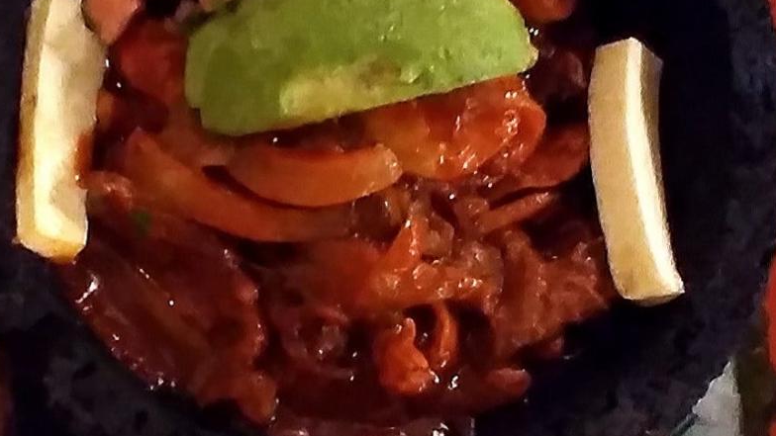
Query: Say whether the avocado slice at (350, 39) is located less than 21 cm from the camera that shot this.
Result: No
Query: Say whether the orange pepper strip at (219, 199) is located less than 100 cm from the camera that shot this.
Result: Yes
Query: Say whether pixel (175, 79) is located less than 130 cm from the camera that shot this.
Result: Yes
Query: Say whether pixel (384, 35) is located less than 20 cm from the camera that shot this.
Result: No
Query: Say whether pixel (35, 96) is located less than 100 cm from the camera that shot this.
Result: Yes
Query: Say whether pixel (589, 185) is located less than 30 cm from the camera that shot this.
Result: No
